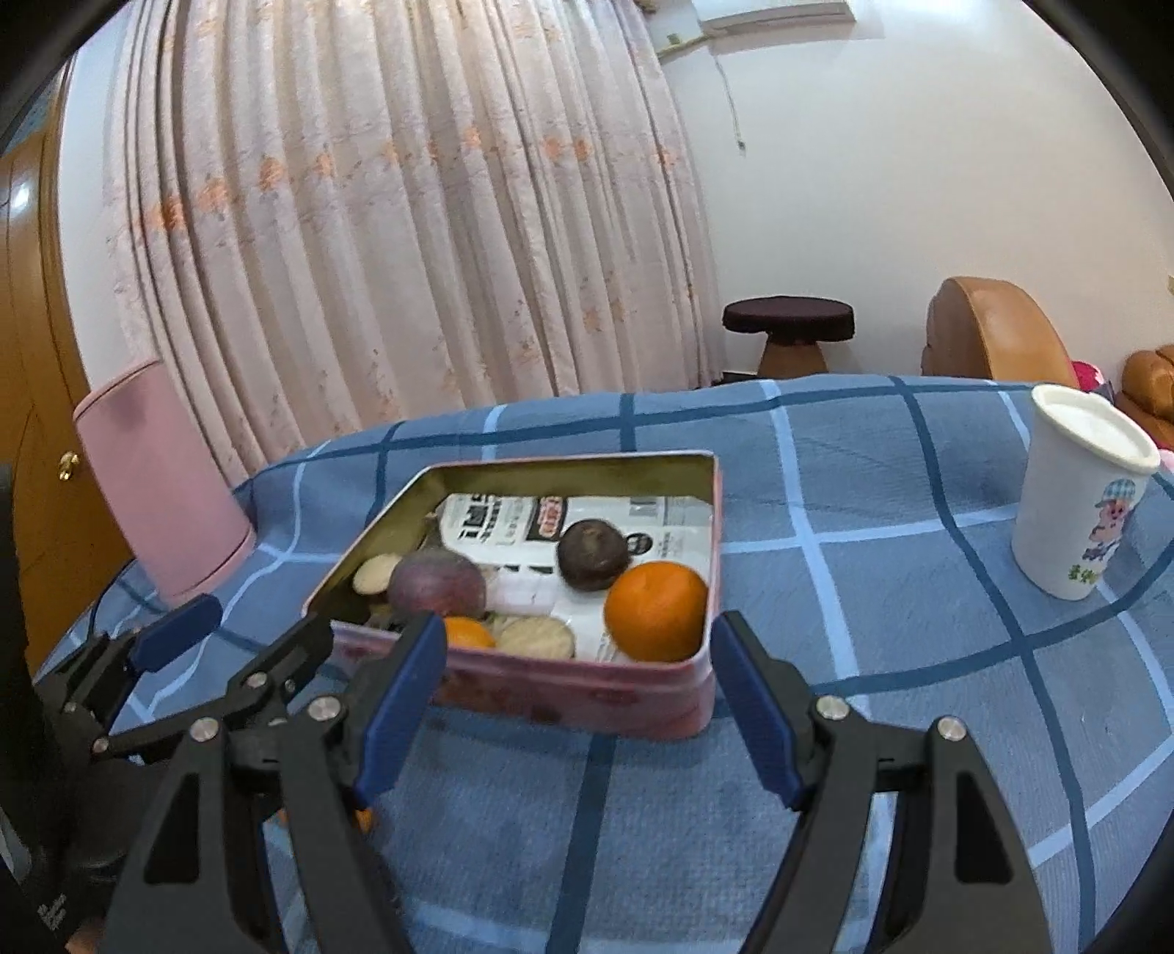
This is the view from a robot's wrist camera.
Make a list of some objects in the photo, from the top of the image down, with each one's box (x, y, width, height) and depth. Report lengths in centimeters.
- dark round stool: [723, 296, 131, 83], 161.8 cm
- pink rectangular box: [304, 451, 417, 289], 14.5 cm
- newspaper: [438, 494, 275, 168], 29.1 cm
- dark brown round fruit: [556, 519, 75, 72], 23.5 cm
- purple round fruit: [387, 547, 99, 72], 20.8 cm
- beige round food: [352, 553, 49, 44], 23.8 cm
- orange fruit: [604, 561, 104, 102], 17.6 cm
- beige round food: [497, 616, 78, 44], 18.2 cm
- orange fruit: [444, 616, 52, 33], 18.9 cm

